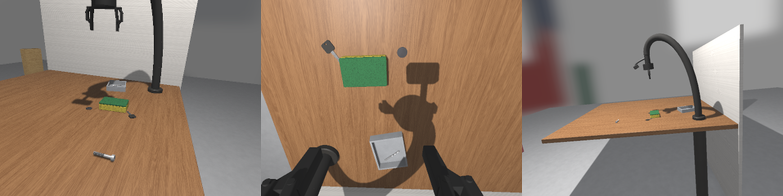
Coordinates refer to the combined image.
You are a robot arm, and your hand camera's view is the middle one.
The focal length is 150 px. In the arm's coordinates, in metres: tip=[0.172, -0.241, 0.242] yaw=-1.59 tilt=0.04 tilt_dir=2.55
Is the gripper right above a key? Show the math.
Key: pixel (329, 48)
Going straight down, the gripper lands at: (381, 69)
Gap right in the image ≈ -0.129 m
Gap up in the image ≈ 0.043 m
Image right, in the arm's axes = (cos(yaw), sin(yaw)) = (cos(-1.59), sin(-1.59)) = (-0.019, -1.000)
Image up, in the arm's axes = (-sin(yaw), cos(yaw)) = (1.000, -0.019)
Move = gap right · image right + gap up · image up = -0.129 · (-0.019, -1.000) + 0.043 · (1.000, -0.019) = (0.045, 0.128) m
New position = tip + move = (0.172, -0.241) + (0.045, 0.128) = (0.217, -0.113) m
Distance to move = √(0.045² + 0.128²) = 0.136 m
Lined up (within 0.02 m)? 0.136 ≥ 0.02, so no
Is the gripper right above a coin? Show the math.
Coin: pixel (402, 52)
Going straight down, the gripper lands at: (381, 69)
Gap right in the image ≈ 0.052 m
Gap up in the image ≈ 0.034 m
Image right, in the arm's axes = (cos(yaw), sin(yaw)) = (cos(-1.59), sin(-1.59)) = (-0.019, -1.000)
Image up, in the arm's axes = (-sin(yaw), cos(yaw)) = (1.000, -0.019)
Move = gap right · image right + gap up · image up = 0.052 · (-0.019, -1.000) + 0.034 · (1.000, -0.019) = (0.033, -0.053) m
New position = tip + move = (0.172, -0.241) + (0.033, -0.053) = (0.205, -0.294) m
Distance to move = √(0.033² + (-0.053)²) = 0.062 m
Lined up (within 0.02 m)? 0.062 ≥ 0.02, so no
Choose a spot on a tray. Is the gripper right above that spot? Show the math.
Tray: pixel (388, 150)
Going straight down, the gripper lands at: (381, 69)
Gap right in the image ≈ 0.021 m
Gap up in the image ≈ -0.300 m
Image right, in the arm's axes = (cos(yaw), sin(yaw)) = (cos(-1.59), sin(-1.59)) = (-0.019, -1.000)
Image up, in the arm's axes = (-sin(yaw), cos(yaw)) = (1.000, -0.019)
Move = gap right · image right + gap up · image up = 0.021 · (-0.019, -1.000) + (-0.300) · (1.000, -0.019) = (-0.300, -0.015) m
New position = tip + move = (0.172, -0.241) + (-0.300, -0.015) = (-0.128, -0.256) m
Distance to move = √((-0.300)² + (-0.015)²) = 0.300 m
Lined up (within 0.02 m)? 0.300 ≥ 0.02, so no
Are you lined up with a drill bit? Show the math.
Drill bit: pixel (391, 155)
Going straight down, the gripper lands at: (381, 69)
Gap right in the image ≈ 0.031 m
Gap up in the image ≈ -0.321 m
Image right, in the arm's axes = (cos(yaw), sin(yaw)) = (cos(-1.59), sin(-1.59)) = (-0.019, -1.000)
Image up, in the arm's axes = (-sin(yaw), cos(yaw)) = (1.000, -0.019)
Move = gap right · image right + gap up · image up = 0.031 · (-0.019, -1.000) + (-0.321) · (1.000, -0.019) = (-0.322, -0.025) m
New position = tip + move = (0.172, -0.241) + (-0.322, -0.025) = (-0.150, -0.266) m
Distance to move = √((-0.322)² + (-0.025)²) = 0.323 m
Lined up (within 0.02 m)? 0.323 ≥ 0.02, so no
